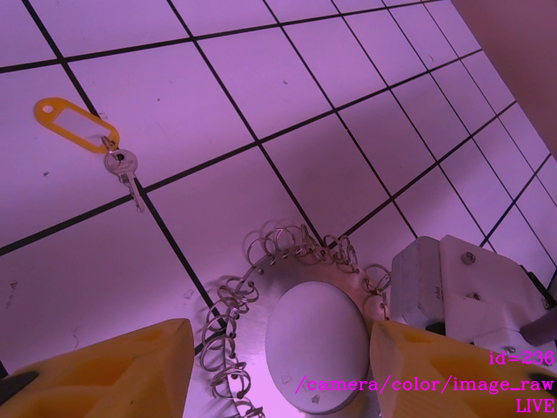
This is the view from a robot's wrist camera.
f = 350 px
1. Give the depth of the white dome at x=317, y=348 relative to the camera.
239 mm.
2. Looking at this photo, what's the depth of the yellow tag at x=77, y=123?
210 mm.
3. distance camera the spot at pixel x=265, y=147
275 mm.
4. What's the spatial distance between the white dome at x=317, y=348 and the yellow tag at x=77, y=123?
214 mm.
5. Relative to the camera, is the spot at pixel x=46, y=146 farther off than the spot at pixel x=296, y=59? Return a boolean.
False
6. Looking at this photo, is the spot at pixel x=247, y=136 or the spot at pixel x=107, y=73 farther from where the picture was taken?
The spot at pixel x=247, y=136.
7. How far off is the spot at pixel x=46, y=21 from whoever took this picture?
223 mm.
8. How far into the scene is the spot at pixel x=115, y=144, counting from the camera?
217 mm.
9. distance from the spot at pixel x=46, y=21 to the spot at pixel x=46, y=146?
92 mm.
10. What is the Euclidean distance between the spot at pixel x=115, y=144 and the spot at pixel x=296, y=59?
195 mm.
